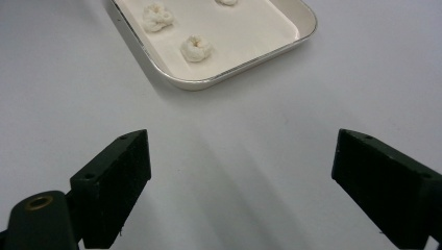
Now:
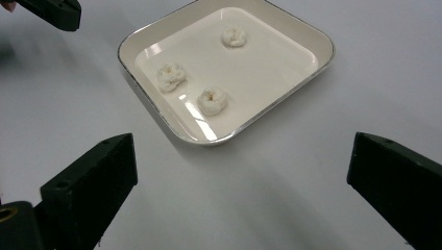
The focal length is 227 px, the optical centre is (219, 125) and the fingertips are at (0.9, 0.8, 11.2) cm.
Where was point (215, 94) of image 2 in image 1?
[201, 41]
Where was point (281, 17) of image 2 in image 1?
out of view
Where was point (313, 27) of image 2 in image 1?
[301, 0]
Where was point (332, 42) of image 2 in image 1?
[315, 18]
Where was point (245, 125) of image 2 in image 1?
[224, 73]
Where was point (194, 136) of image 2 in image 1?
[173, 77]
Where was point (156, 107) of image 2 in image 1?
[140, 41]
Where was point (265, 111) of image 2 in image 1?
[245, 65]
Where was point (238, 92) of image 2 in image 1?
[221, 46]
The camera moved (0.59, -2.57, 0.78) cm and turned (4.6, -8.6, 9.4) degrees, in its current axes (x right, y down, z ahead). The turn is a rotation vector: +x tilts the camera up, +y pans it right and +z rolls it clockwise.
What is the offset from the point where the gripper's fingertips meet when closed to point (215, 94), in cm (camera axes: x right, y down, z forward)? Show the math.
Match in image 1: (201, 41)
Lens distortion: small
Without the rotation = (201, 41) rotated by (-4.6, 8.6, -9.4) degrees = (223, 63)
Parallax in y = 63 - 94 = -31 px
Pixels from centre = 63 - 125 = -62 px
Depth = (focal length * move down - pixels from centre * move ahead) / parallax = (227 * (-2.57) - (-62) * 0.78) / (-31) = (-583.39 - (-48.36)) / (-31) = -535.03 / (-31) = 17.3 cm
Right of the camera = (x - centre x) * depth / focal length = (215 - 219) * 17.3 / 227 = -0.3 cm
Down from the camera = (y - centre y) * depth / focal length = (94 - 125) * 17.3 / 227 = -2.4 cm
Offset = (right, down, depth) - fingertips = (-0.3, -2.4, 17.3) - (0.9, 0.8, 11.2) = (-1.2, -3.2, 6.1) cm
If I closed now, would that point be between the fingertips? no
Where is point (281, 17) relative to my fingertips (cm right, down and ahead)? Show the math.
Match in image 1: out of view, so can't triangulate
Depth ~ 21.2 cm
Right of the camera = (x - centre x) * depth / focal length = (281 - 219) * 21.2 / 227 = 5.8 cm
Down from the camera = (y - centre y) * depth / focal length = (17 - 125) * 21.2 / 227 = -10.1 cm
Offset = (right, down, depth) - fingertips = (5.8, -10.1, 21.2) - (0.9, 0.8, 11.2) = (4.9, -10.9, 10.0) cm
If I closed now, would that point be between the fingertips? no
